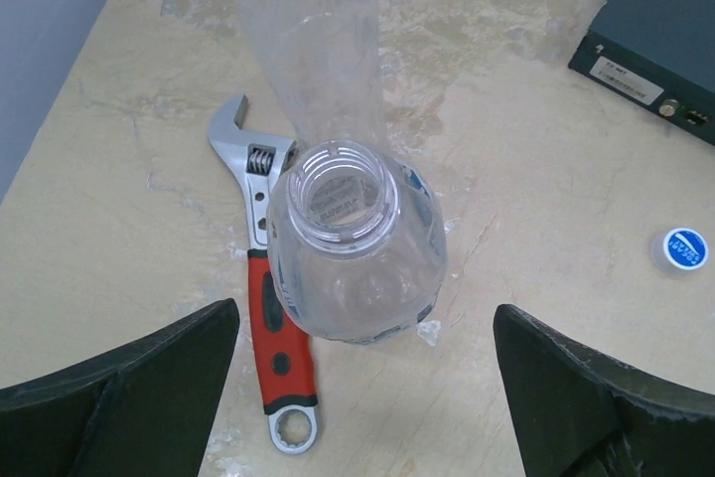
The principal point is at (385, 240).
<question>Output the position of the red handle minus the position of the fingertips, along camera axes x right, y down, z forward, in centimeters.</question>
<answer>[-6.1, 4.0, 12.7]</answer>
